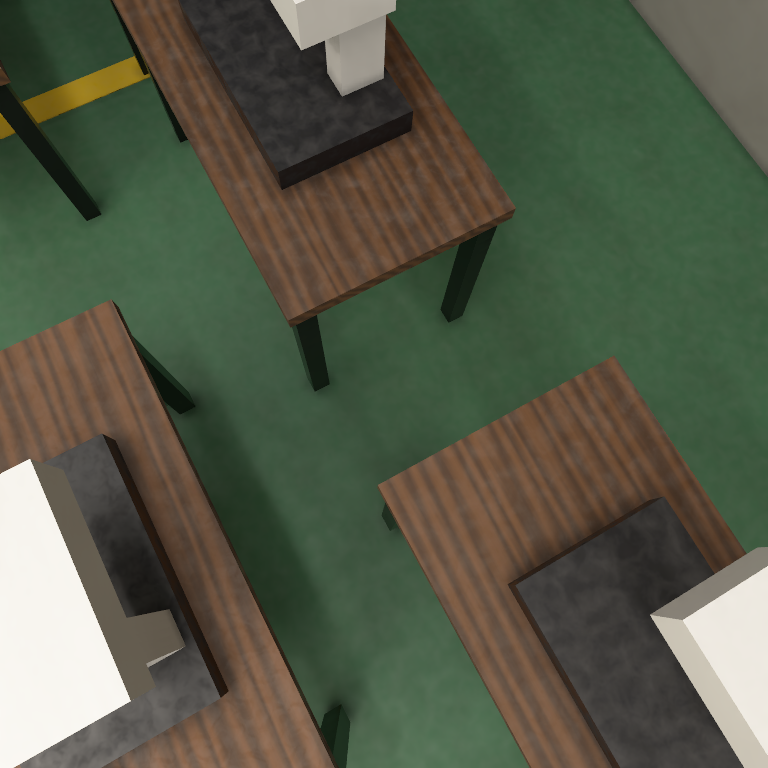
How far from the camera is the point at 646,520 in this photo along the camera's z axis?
141.3 cm

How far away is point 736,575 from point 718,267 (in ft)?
5.837

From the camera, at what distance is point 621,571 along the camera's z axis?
1383 mm

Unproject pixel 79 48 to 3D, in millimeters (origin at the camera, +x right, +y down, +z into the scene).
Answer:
(-1244, -1371, 2706)

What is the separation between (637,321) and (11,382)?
203.5 centimetres

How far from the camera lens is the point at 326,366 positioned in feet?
7.051

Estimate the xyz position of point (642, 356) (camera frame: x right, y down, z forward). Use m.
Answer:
(0.943, -0.100, 2.416)

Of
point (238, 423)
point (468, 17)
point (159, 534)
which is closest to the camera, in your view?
point (159, 534)

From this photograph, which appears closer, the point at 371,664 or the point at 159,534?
the point at 159,534

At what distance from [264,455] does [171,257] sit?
0.834m

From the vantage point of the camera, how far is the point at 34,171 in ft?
8.363

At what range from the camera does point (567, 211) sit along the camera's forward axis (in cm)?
256.8

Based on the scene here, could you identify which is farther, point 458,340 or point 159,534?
point 458,340

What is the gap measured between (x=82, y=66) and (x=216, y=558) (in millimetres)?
2247

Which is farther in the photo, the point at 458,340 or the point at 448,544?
the point at 458,340

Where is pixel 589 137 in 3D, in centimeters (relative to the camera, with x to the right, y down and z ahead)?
(82.6, -99.0, 266.1)

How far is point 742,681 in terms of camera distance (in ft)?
3.233

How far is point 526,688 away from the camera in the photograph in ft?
4.564

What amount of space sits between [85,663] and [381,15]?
136.7 cm

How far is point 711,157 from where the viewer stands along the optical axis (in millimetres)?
2652

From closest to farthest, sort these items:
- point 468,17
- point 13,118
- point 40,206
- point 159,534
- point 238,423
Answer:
point 159,534 < point 13,118 < point 238,423 < point 40,206 < point 468,17

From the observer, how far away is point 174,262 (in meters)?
2.464

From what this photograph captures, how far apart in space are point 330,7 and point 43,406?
1.074 meters
